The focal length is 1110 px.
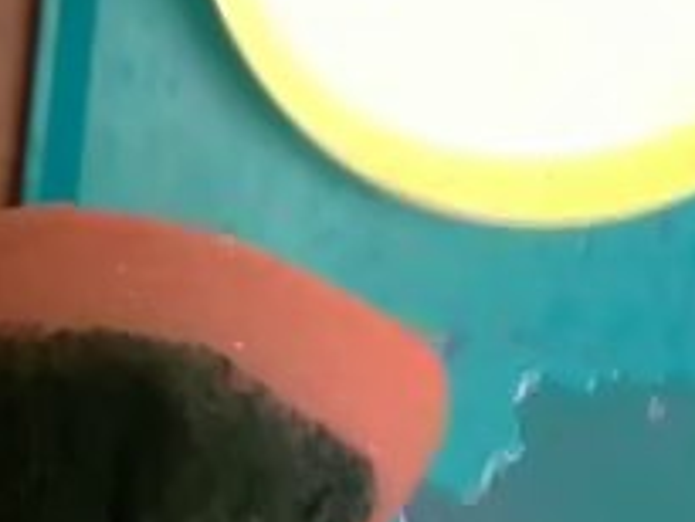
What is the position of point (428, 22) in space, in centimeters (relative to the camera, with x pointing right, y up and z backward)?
(1.8, 5.8, -28.3)

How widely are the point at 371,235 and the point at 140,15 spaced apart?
0.268 feet

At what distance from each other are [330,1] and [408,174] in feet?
0.152

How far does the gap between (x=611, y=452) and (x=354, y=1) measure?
0.141 m

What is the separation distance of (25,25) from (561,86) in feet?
0.442

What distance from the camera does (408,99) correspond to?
28.5 centimetres

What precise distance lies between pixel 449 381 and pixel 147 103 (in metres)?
0.109

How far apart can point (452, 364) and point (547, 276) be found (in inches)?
1.33

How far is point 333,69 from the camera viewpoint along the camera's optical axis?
0.277m

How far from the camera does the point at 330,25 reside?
0.900 ft

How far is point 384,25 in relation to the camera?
0.279m

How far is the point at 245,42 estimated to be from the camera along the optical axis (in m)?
0.264

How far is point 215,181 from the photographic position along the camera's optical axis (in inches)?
11.09

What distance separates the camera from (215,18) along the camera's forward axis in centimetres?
27.7

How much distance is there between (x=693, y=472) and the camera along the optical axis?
1.076 feet

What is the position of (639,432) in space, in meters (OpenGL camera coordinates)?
(0.076, -0.047, -0.322)

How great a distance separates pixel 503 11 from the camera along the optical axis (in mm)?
289

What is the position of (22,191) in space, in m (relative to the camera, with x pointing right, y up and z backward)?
(-0.081, 0.018, -0.267)
